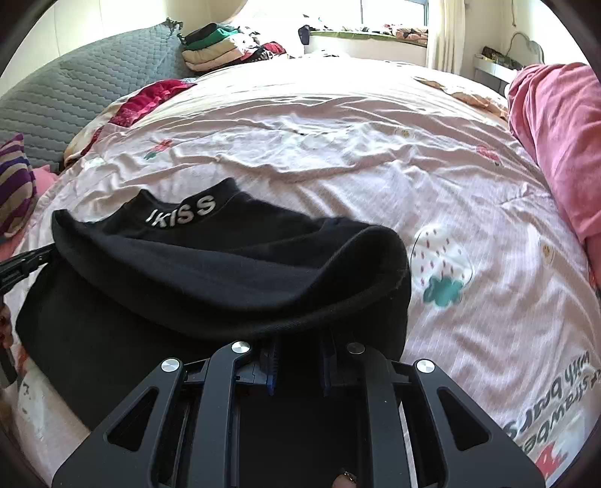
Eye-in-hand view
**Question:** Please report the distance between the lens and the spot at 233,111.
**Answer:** Maybe 40.3 cm.

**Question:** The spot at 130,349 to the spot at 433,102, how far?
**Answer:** ~71.6 cm

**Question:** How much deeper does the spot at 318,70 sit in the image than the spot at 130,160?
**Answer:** The spot at 318,70 is farther by 36.1 cm.

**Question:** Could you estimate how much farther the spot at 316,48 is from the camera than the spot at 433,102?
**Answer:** by 129.1 cm

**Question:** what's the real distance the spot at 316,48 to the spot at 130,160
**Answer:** About 236.8 cm apart.

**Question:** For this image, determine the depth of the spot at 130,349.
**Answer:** About 12.5 cm.

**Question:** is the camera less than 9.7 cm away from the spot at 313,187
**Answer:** No

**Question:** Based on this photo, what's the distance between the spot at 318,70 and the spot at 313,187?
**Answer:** roughly 79.9 cm

